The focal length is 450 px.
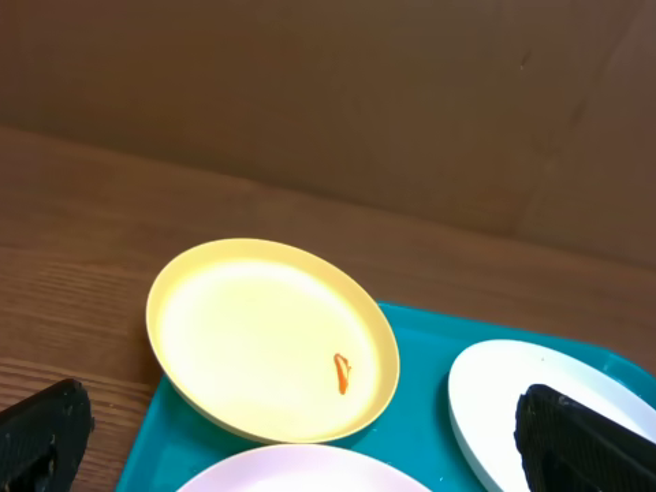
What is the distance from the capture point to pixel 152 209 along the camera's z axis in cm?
46.9

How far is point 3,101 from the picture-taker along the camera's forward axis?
558 millimetres

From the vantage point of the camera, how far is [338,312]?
369 millimetres

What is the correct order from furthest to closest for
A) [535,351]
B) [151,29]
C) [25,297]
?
[151,29] > [535,351] > [25,297]

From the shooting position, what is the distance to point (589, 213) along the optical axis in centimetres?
64.4

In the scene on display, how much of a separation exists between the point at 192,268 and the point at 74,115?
379 millimetres

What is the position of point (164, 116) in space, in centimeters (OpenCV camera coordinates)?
(-21.3, -16.9, 56.8)

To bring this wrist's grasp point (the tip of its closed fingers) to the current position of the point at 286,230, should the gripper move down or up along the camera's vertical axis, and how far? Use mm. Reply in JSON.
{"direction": "up", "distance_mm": 52}

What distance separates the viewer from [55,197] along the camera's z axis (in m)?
0.442

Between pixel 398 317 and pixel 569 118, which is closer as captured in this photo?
pixel 398 317

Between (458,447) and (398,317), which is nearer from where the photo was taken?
(458,447)

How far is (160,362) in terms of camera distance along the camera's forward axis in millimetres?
253

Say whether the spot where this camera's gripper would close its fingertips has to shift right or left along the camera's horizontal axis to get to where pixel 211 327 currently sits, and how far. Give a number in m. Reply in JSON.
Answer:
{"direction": "left", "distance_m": 0.080}

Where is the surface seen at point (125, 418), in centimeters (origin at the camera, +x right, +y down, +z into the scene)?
(-12.2, 10.4, 25.8)

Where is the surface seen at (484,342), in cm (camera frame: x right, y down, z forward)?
(12.8, 7.9, 37.0)

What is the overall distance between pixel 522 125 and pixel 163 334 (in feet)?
1.651

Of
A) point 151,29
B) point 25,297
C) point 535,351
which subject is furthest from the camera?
point 151,29

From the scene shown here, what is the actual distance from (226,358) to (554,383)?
270mm

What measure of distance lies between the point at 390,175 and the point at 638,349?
341mm

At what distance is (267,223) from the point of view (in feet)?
1.665

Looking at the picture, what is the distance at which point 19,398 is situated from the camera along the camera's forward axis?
250 mm

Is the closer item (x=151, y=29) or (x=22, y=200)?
(x=22, y=200)

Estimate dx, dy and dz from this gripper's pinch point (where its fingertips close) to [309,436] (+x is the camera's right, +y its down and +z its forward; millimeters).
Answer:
(-5, 84, 179)

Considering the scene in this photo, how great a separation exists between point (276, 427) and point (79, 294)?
0.189 metres

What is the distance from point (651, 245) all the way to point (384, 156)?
425 mm

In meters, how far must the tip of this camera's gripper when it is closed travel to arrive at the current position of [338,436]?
0.189

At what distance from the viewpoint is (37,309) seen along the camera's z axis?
311mm
